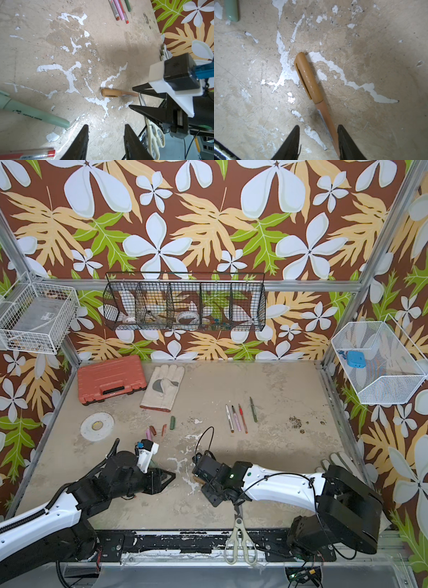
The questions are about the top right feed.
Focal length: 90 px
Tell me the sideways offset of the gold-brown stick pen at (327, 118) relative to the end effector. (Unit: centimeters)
1.1 to the right

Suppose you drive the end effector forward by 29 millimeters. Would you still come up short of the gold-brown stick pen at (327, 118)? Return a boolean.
False

